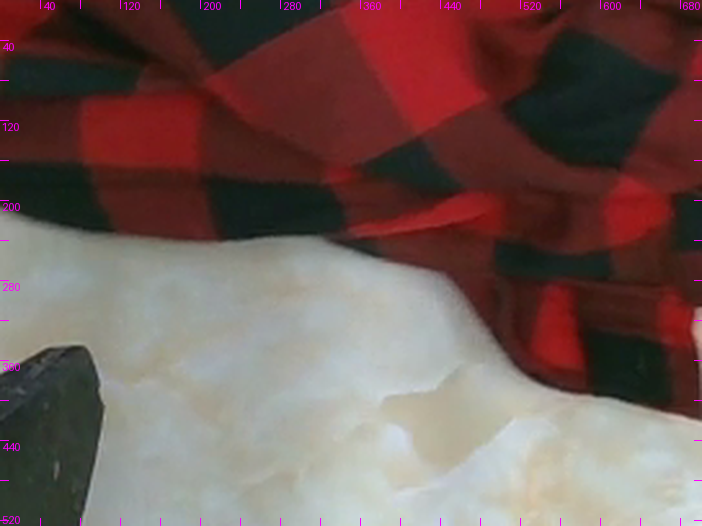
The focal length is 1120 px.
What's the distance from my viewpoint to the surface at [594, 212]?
31.0 centimeters
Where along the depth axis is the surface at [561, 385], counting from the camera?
34.6 centimeters
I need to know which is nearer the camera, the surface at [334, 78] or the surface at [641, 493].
the surface at [334, 78]
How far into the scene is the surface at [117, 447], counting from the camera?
35.2 centimeters
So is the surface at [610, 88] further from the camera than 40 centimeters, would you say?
no
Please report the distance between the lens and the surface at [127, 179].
33.6 centimeters
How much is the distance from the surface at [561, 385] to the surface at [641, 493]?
4.9 centimeters
